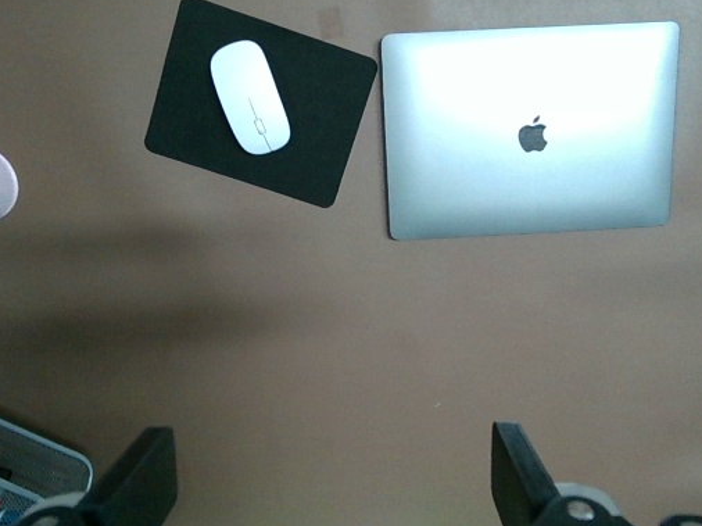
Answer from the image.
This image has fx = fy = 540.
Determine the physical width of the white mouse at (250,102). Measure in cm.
5.5
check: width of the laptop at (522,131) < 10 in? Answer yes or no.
yes
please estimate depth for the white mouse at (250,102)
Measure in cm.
52.9
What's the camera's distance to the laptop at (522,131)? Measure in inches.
21.8
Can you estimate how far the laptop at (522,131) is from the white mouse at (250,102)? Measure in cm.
27.7
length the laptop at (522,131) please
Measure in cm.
30.0
